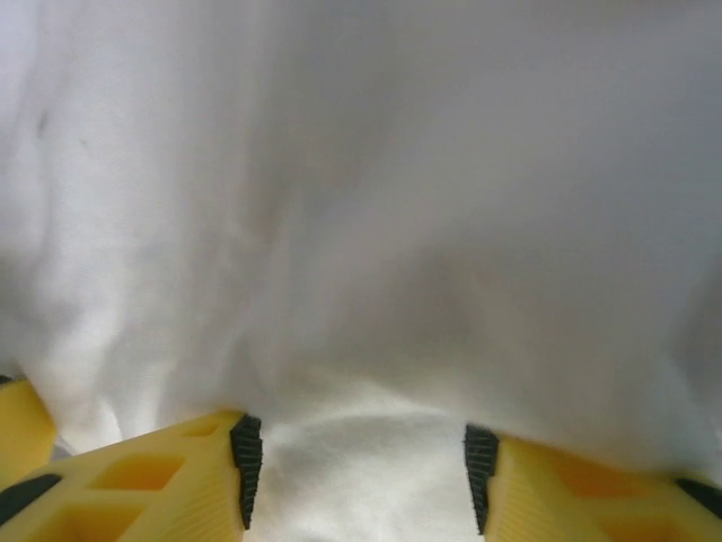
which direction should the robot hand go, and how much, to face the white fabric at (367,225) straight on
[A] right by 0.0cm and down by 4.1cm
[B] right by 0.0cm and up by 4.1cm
B
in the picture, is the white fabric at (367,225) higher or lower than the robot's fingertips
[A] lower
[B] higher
B
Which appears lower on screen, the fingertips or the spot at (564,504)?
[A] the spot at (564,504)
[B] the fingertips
A
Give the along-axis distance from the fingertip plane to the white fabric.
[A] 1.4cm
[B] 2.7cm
A
